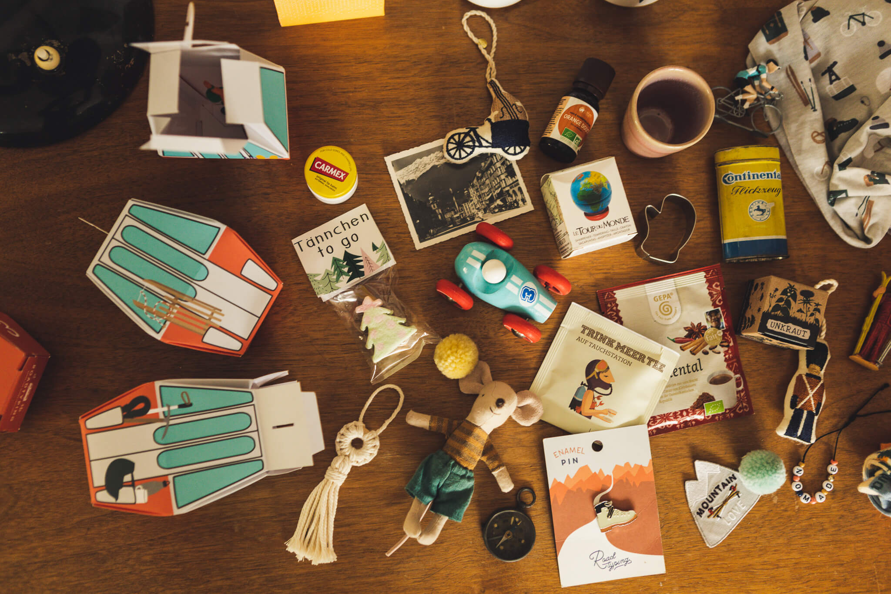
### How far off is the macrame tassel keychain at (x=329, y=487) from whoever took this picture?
37.2 centimetres.

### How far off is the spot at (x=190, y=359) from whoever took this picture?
Roughly 38.3 centimetres from the viewpoint.

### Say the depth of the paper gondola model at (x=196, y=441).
I'd estimate 32.7 centimetres.

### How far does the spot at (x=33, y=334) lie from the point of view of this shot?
Around 38.1 centimetres.

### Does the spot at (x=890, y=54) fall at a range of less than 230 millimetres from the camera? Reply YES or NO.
NO

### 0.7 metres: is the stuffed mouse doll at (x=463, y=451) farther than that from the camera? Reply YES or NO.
NO

